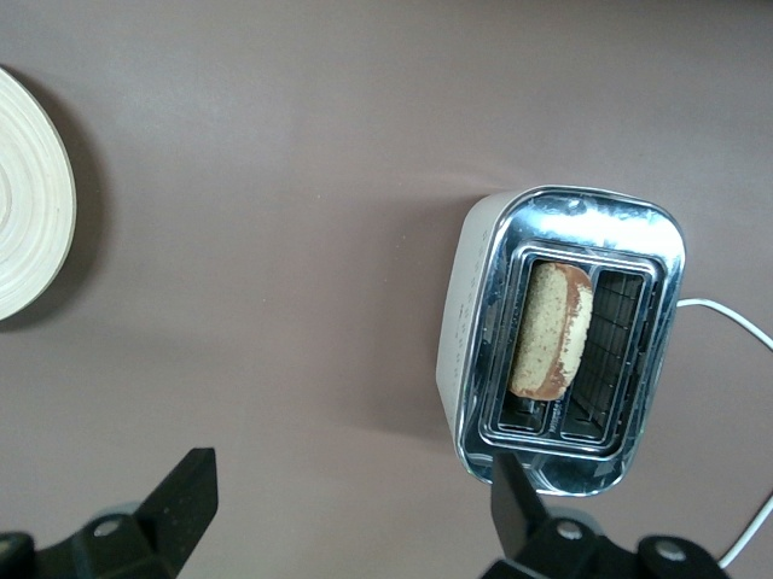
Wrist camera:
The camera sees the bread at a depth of 13 in.
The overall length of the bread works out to 4 in.
